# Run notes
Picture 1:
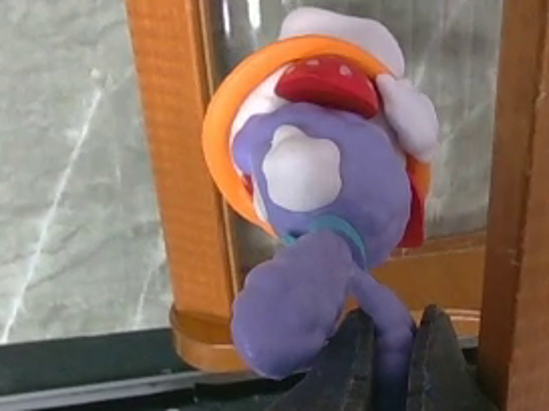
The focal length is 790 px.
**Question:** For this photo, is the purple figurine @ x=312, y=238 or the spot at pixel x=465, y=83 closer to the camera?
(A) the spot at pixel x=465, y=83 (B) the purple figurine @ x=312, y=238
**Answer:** (B)

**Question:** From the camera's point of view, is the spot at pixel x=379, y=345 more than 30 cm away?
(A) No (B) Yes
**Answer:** (A)

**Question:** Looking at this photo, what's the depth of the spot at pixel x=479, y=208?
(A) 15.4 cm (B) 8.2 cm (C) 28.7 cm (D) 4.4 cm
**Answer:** (C)

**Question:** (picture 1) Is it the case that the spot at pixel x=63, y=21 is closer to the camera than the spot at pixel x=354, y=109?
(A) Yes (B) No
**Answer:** (B)

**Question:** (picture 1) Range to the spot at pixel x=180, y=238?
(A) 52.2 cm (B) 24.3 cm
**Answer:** (B)

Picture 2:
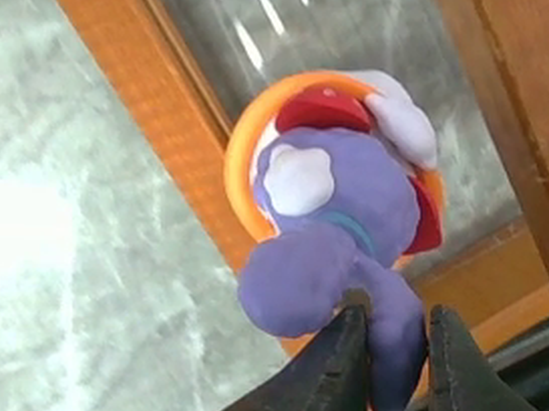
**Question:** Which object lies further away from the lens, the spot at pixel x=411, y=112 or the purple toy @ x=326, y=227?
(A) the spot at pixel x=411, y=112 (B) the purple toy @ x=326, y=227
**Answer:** (A)

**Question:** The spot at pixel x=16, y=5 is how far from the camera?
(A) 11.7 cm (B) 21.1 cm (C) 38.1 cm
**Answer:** (B)

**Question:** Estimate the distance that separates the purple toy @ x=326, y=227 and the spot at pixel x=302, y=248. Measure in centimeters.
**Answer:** 0.9 cm

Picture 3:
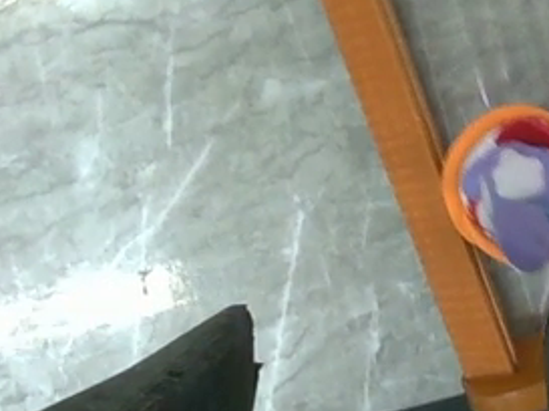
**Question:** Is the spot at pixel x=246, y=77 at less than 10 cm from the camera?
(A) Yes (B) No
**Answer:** (B)

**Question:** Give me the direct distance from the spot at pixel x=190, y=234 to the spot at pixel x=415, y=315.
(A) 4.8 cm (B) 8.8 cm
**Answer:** (B)

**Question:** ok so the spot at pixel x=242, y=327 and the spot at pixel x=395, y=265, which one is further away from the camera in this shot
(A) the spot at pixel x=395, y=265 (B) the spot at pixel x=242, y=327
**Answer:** (A)

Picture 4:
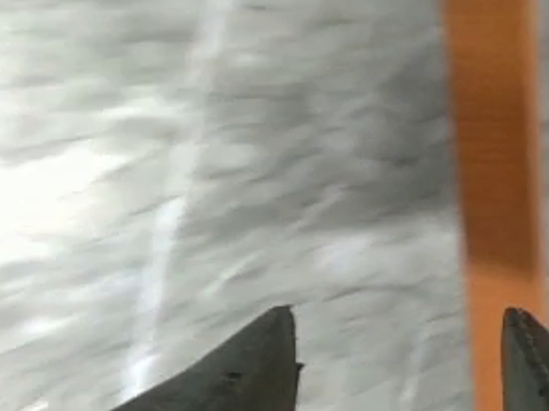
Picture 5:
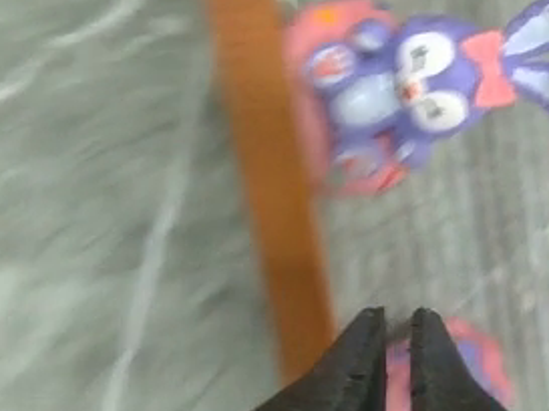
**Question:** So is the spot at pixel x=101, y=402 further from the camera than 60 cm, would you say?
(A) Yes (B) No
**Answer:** (B)

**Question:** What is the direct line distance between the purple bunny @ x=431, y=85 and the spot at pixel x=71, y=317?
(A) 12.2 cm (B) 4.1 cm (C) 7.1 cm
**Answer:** (A)

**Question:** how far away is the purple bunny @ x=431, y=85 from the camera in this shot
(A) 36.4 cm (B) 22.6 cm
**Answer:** (B)

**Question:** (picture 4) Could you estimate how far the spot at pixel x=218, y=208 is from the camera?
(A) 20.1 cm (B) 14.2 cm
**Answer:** (A)

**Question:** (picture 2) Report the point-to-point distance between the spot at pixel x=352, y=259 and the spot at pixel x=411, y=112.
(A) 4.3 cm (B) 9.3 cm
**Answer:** (A)

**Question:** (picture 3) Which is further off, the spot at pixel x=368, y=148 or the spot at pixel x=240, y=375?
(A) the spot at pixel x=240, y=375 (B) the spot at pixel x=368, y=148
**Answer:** (B)

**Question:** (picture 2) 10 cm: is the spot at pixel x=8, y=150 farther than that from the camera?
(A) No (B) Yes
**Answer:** (B)

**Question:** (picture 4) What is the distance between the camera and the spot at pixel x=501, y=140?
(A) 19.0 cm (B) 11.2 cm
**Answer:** (A)

